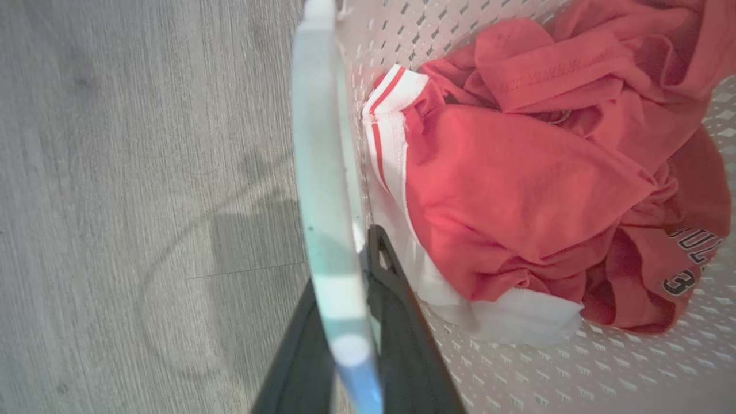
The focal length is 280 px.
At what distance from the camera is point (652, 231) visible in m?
0.180

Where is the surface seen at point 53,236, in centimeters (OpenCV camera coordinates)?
(-25.2, 3.2, 21.4)

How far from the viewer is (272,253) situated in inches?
8.99

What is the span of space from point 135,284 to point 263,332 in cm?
10.9

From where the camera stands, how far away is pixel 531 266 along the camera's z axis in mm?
168

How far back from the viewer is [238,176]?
0.223 m

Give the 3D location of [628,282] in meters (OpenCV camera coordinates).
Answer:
(0.167, 0.055, 0.174)

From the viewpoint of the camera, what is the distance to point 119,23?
212 mm

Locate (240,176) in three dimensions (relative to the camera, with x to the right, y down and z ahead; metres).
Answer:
(-0.101, -0.016, 0.223)

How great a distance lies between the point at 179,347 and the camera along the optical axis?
0.225m

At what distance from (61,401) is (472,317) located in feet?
1.135

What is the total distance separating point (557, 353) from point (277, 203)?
217 millimetres

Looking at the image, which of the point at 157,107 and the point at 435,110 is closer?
the point at 435,110

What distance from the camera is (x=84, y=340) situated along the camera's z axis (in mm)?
220

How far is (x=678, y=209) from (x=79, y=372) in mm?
474

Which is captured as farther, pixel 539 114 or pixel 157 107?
pixel 157 107

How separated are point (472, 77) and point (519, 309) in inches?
5.59

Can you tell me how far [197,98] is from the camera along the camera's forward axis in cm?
21.9

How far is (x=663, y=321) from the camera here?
0.550 ft

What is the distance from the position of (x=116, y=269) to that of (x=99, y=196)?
0.060 metres
